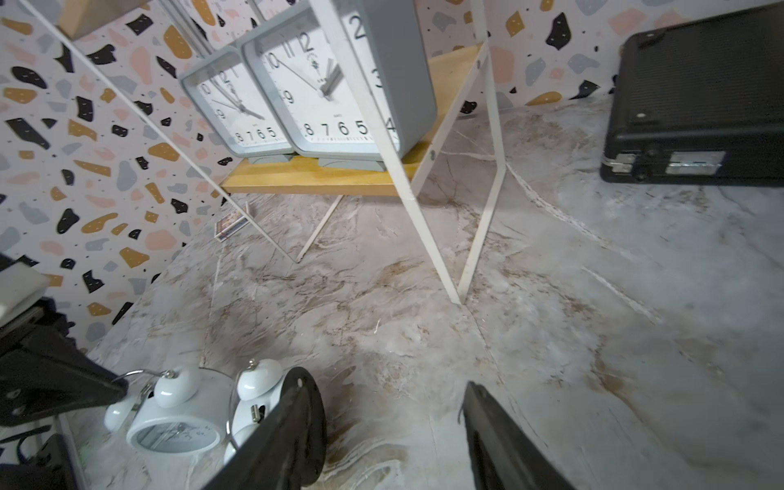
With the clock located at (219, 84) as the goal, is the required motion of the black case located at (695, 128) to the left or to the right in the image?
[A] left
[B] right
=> A
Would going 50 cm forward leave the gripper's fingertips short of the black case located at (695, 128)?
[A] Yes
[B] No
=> B
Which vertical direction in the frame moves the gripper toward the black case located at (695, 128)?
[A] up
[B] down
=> A
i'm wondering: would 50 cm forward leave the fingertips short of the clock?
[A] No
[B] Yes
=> A
